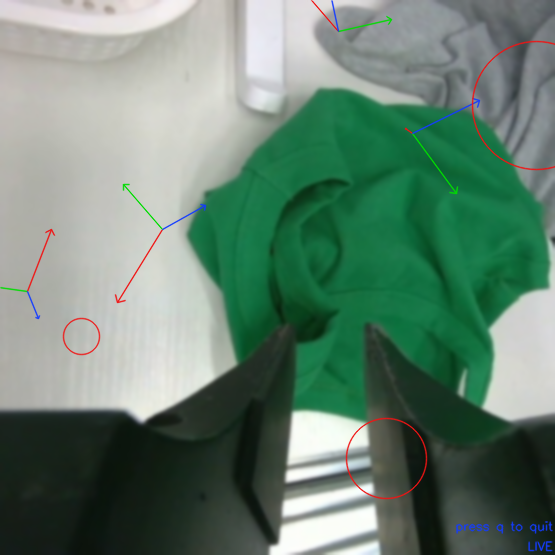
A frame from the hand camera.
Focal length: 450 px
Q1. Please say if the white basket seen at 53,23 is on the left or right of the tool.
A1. Left, as far as I can tell.

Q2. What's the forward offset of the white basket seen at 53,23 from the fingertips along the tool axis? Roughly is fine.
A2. Roughly 131 millimetres ahead of the tips.

